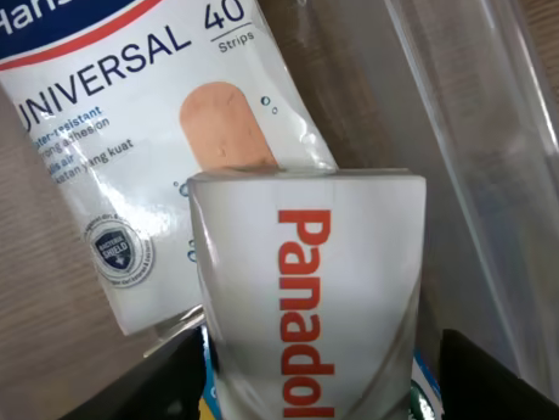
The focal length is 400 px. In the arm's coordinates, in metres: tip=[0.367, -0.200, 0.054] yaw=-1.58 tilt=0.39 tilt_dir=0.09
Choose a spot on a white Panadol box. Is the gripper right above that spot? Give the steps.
White Panadol box: at (305, 306)
Where the gripper would land: (320, 349)
Gap right in the image: about -0.002 m
Gap up in the image: about 0.015 m
Image right, in the arm's axes = (cos(yaw), sin(yaw)) = (cos(-1.58), sin(-1.58)) = (-0.009, -1.000)
Image up, in the arm's axes = (-sin(yaw), cos(yaw)) = (1.000, -0.009)
Move = gap right * image right + gap up * image up = -0.002 * (-0.009, -1.000) + 0.015 * (1.000, -0.009) = (0.015, 0.002) m
Goal = tip + move = (0.367, -0.200) + (0.015, 0.002) = (0.382, -0.198) m
Length of the move = sqrt(0.015^2 + 0.002^2) = 0.015 m
Lined up (within 0.02 m)? 0.015 < 0.02, so yes
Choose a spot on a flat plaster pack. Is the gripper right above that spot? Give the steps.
Flat plaster pack: at (118, 146)
Where the gripper would land: (320, 349)
Gap right in the image: about -0.054 m
Gap up in the image: about 0.050 m
Image right, in the arm's axes = (cos(yaw), sin(yaw)) = (cos(-1.58), sin(-1.58)) = (-0.009, -1.000)
Image up, in the arm's axes = (-sin(yaw), cos(yaw)) = (1.000, -0.009)
Move = gap right * image right + gap up * image up = -0.054 * (-0.009, -1.000) + 0.050 * (1.000, -0.009) = (0.050, 0.054) m
Goal = tip + move = (0.367, -0.200) + (0.050, 0.054) = (0.417, -0.146) m
Length of the move = sqrt(0.050^2 + 0.054^2) = 0.074 m
Lined up (within 0.02 m)? 0.074 >= 0.02, so no
